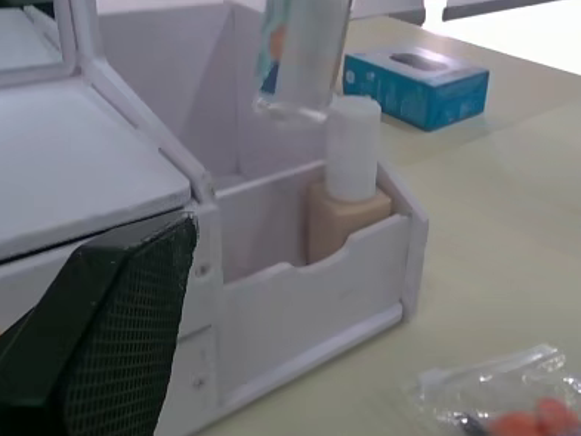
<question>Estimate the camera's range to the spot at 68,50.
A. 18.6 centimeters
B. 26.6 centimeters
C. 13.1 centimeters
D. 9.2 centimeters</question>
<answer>B. 26.6 centimeters</answer>
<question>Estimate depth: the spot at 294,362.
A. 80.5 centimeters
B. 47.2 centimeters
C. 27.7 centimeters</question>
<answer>C. 27.7 centimeters</answer>
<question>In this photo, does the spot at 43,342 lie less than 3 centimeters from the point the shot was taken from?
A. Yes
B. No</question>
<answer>B. No</answer>
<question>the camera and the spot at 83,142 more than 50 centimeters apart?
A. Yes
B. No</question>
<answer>B. No</answer>
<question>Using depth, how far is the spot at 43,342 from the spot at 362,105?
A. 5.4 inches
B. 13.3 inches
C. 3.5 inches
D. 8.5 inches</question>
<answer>D. 8.5 inches</answer>
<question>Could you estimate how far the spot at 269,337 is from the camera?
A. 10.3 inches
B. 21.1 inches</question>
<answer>A. 10.3 inches</answer>
